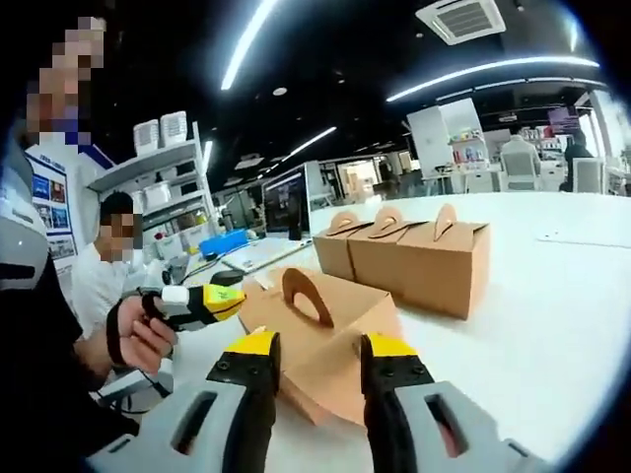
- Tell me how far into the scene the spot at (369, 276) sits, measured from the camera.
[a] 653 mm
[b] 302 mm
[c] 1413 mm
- [b]
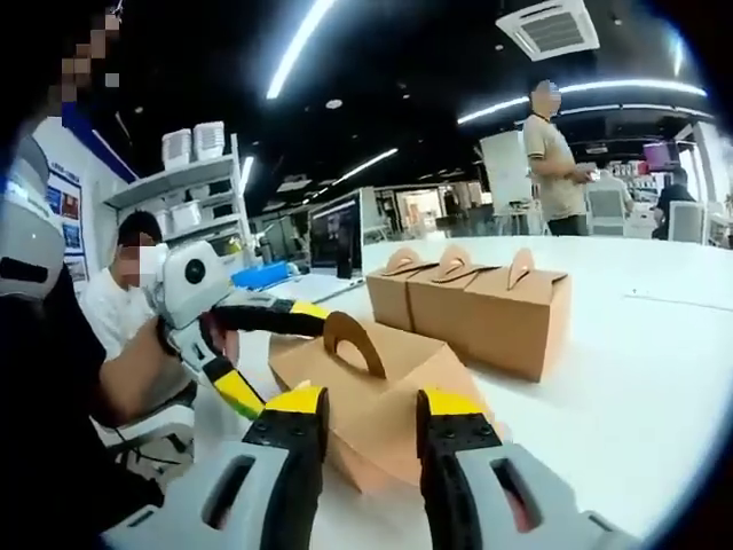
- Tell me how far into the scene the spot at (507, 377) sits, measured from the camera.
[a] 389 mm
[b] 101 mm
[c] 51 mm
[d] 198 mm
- [d]
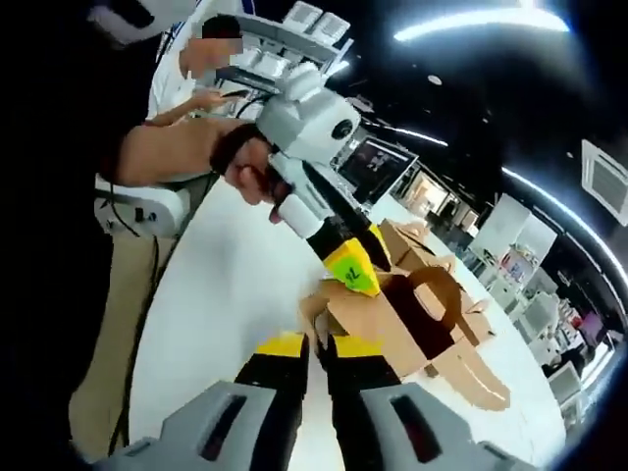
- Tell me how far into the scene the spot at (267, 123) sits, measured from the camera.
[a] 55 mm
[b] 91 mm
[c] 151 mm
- [c]
